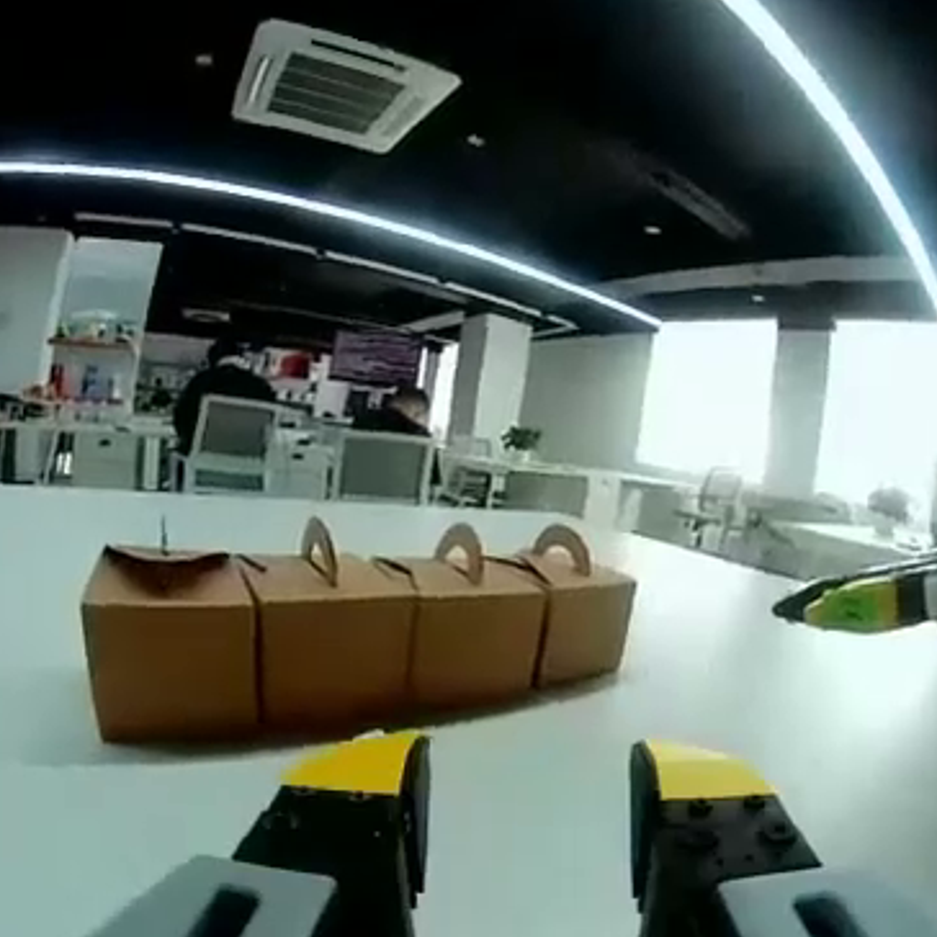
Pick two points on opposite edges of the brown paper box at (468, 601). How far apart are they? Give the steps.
Physical span ≈ 12.9 cm
Endpoints: (452, 528), (490, 701)
Span in the image = √((490 - 452)² + (701 - 528)²) = 177 px
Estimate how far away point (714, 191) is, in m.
2.87
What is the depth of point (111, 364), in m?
2.90
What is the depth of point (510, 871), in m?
0.20
